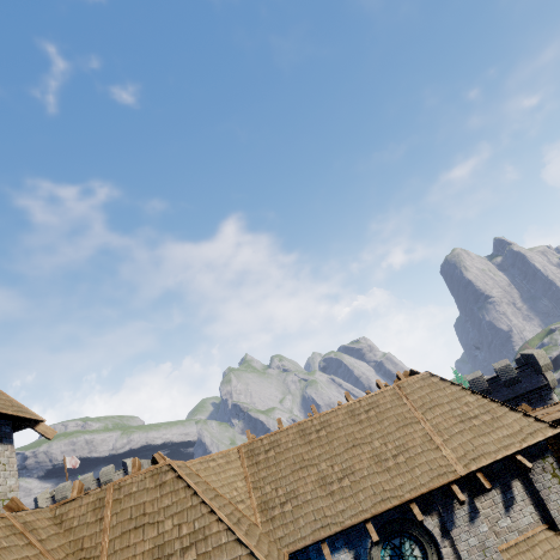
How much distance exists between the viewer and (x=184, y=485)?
9075 millimetres

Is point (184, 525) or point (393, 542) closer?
point (184, 525)

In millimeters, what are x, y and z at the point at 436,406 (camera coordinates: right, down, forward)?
(5279, 4356, 12247)

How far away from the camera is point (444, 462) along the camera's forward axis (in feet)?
34.6

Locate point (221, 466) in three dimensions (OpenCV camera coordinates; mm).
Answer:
(-1792, 5950, 11623)

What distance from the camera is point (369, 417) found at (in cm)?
1246

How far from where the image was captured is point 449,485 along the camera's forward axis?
10.1 metres

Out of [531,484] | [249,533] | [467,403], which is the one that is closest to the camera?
[249,533]

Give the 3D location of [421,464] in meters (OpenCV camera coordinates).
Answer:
(4.22, 5.57, 10.64)

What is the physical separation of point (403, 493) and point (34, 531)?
9.00 m

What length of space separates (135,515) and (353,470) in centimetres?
605

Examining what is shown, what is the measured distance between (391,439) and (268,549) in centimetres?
502

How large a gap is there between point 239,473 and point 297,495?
6.66ft

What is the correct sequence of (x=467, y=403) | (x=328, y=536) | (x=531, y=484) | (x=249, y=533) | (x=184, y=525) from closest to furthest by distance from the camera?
1. (x=184, y=525)
2. (x=249, y=533)
3. (x=328, y=536)
4. (x=531, y=484)
5. (x=467, y=403)

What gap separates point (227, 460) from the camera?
11.9 metres

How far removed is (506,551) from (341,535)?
4.62 metres

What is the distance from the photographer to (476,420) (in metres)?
11.4

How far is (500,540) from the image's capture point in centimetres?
976

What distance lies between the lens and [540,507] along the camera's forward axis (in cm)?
1010

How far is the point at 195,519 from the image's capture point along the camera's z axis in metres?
8.28

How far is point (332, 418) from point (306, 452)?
154cm

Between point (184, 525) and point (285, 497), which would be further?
point (285, 497)
